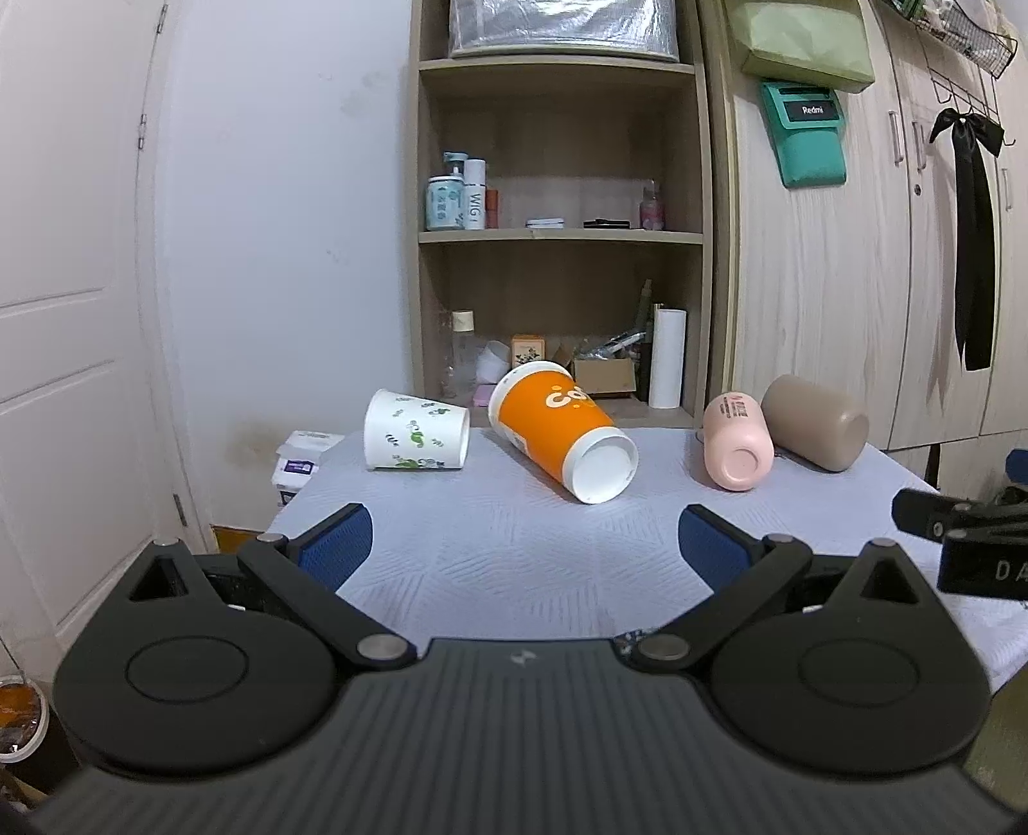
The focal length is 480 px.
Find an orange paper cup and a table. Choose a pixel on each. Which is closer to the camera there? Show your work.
Orange paper cup: pixel (561, 431), depth ≈ 37.4 cm
Table: pixel (514, 565), depth ≈ 29.3 cm
Compare the depths: 29.3 < 37.4
Closer to the camera: table
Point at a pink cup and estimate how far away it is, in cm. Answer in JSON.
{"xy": [737, 442], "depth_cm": 36.1}
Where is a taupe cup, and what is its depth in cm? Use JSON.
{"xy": [815, 423], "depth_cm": 40.1}
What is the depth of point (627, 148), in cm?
93.8
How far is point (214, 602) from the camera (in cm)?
6.4
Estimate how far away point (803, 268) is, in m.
0.669
